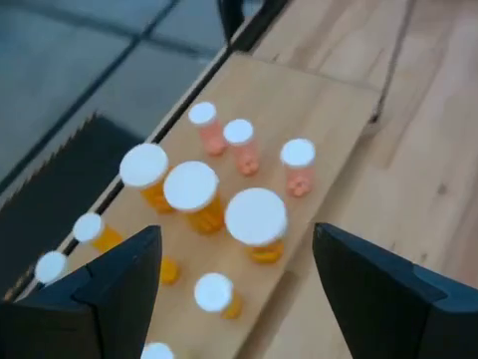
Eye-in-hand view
The white cap at (256, 219) closer than 8 centimeters to the fingertips? Yes or no?
Answer:
no
Forward gap along the gripper's pointing direction between gripper tips and the small orange bottle at (296, 155) (centimetres)? Leave out the unit.
Answer:
16.2
what's the side-to-side gap from the fingers to the small orange bottle at (296, 155)
Measure in centimetres. Leave out the unit. Use signs: + is right.
Answer:
6.3
